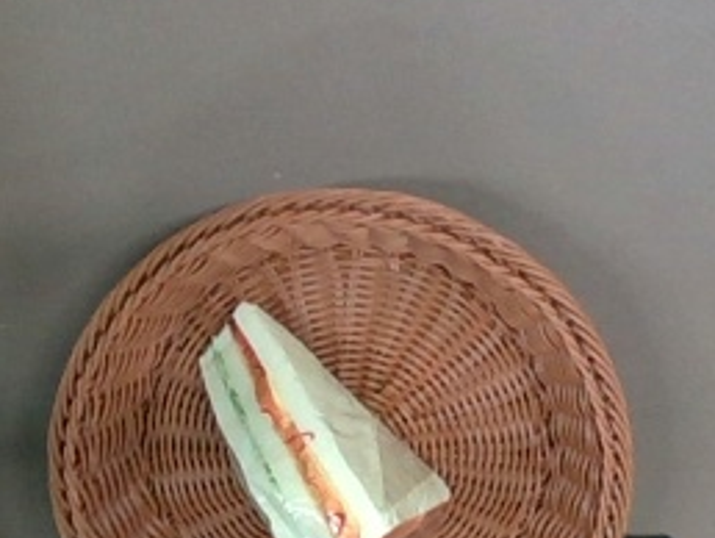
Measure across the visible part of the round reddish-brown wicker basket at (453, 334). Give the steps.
True size ~ 29.0 cm
Opposite edges: (51, 461), (630, 461)
Size in pixels = 630 - 51 = 579 px
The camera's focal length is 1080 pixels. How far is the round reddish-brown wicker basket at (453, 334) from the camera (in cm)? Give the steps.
Depth = focal length * true size / size in pixels = 1080 * 29.0 / 579 = 54.1 cm
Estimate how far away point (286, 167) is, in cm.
56.8
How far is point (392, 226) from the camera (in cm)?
52.0
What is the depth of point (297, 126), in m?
0.565
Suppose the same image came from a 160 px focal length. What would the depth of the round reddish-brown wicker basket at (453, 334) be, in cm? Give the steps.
Depth = focal length * true size / size in pixels = 160 * 29.0 / 579 = 8.0 cm
